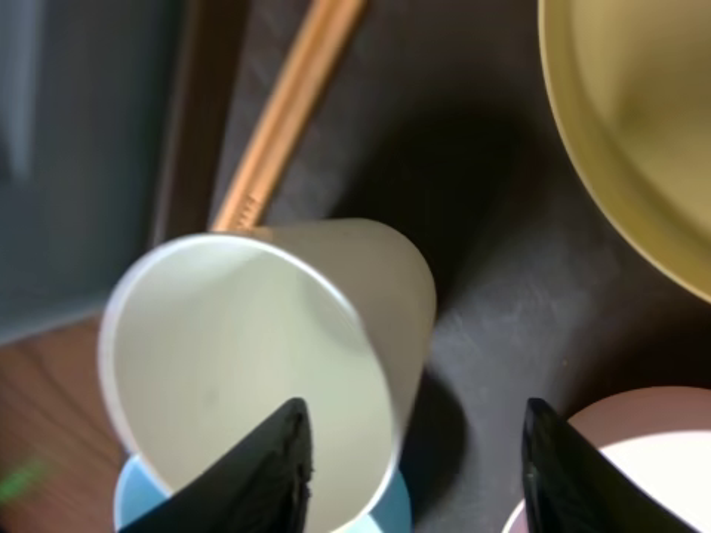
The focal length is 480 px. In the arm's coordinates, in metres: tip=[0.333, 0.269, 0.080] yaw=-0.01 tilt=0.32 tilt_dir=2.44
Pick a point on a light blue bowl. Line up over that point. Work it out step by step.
Light blue bowl: pixel (139, 496)
Going straight down, the gripper lands at: (422, 412)
Error right in the image ≈ -0.125 m
Error up in the image ≈ -0.079 m
Image right, in the arm's axes = (cos(yaw), sin(yaw)) = (cos(-0.01), sin(-0.01)) = (1.000, -0.010)
Image up, in the arm's axes = (-sin(yaw), cos(yaw)) = (0.010, 1.000)
Move = error right × image right + error up × image up = -0.125 × (1.000, -0.010) + (-0.079) × (0.010, 1.000) = (-0.126, -0.078) m
New position = tip + move = (0.333, 0.269) + (-0.126, -0.078) = (0.207, 0.191) m
Length of the move = √((-0.126)² + (-0.078)²) = 0.148 m
Lined up to begin with (within 0.02 m)? 0.148 ≥ 0.02, so no
